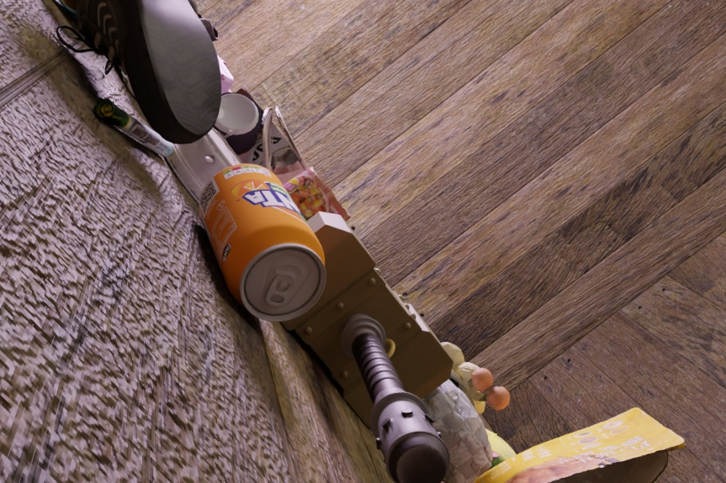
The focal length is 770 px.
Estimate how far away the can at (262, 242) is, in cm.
63.3
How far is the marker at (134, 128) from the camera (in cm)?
68.0
